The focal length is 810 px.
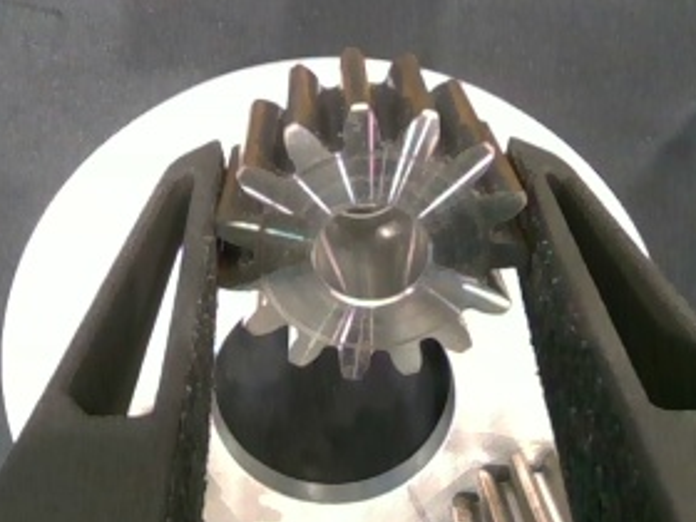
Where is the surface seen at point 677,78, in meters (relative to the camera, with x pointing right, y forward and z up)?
(0.063, 0.157, 0.035)

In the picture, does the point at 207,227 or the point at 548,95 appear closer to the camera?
the point at 207,227

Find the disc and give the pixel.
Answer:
[93,267]

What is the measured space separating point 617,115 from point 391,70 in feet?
0.202

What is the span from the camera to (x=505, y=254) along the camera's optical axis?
109 millimetres

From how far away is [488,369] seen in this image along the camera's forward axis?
17.0 centimetres

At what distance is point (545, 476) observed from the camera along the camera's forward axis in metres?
0.173

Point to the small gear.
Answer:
(364, 242)

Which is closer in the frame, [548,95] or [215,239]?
[215,239]

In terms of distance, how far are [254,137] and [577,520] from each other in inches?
2.43

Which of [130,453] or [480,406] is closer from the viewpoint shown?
[130,453]

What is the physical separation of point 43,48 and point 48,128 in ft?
0.052

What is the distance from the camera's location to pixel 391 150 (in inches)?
4.06

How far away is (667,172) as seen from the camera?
6.40 inches

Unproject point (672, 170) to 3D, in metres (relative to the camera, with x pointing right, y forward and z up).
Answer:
(0.063, 0.163, 0.018)

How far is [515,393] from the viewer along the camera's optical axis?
0.172 meters

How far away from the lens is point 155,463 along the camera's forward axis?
0.072m

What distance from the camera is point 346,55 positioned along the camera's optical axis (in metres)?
0.115
